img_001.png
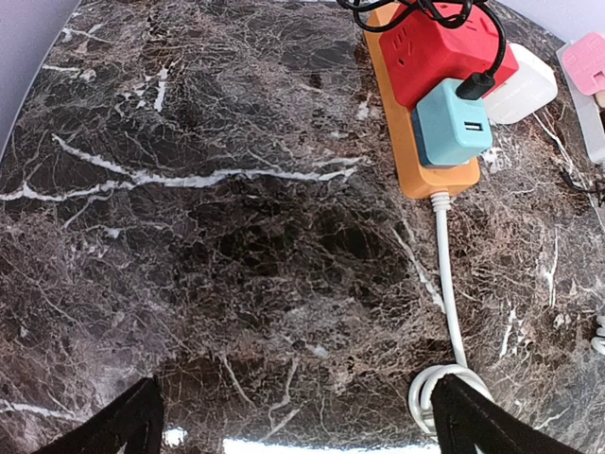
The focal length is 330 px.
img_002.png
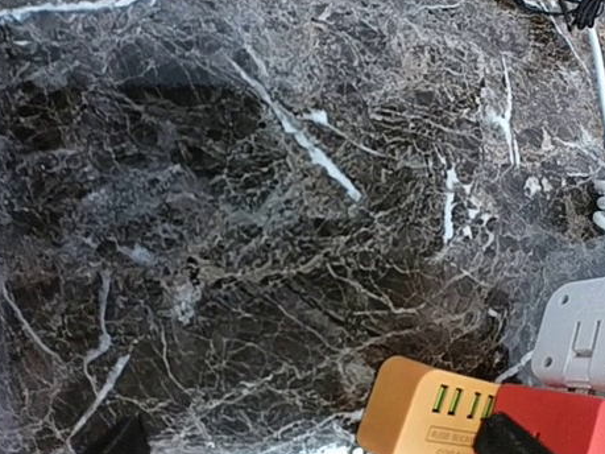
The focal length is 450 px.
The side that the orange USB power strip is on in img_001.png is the right.
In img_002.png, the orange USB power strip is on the right.
